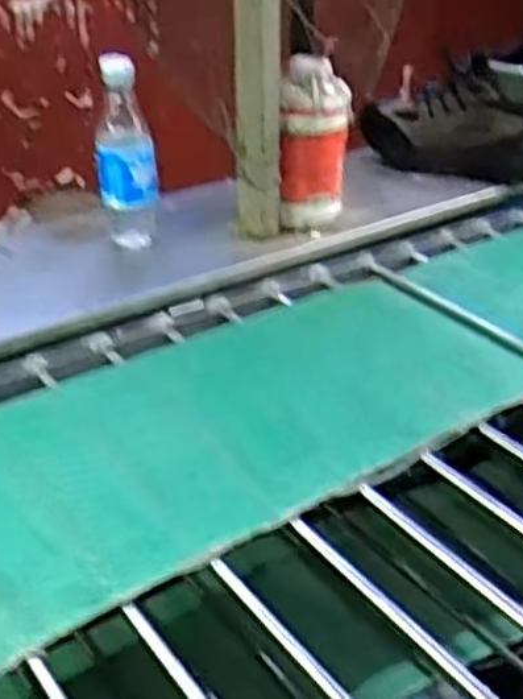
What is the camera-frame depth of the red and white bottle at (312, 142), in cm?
104.7
